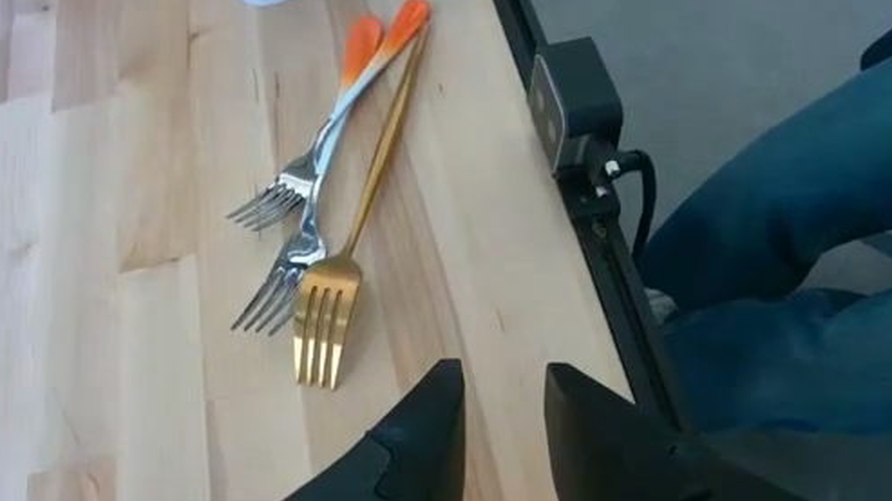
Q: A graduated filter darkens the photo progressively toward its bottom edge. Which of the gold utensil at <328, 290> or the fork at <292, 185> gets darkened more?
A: the gold utensil
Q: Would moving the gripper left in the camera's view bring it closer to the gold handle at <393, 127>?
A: yes
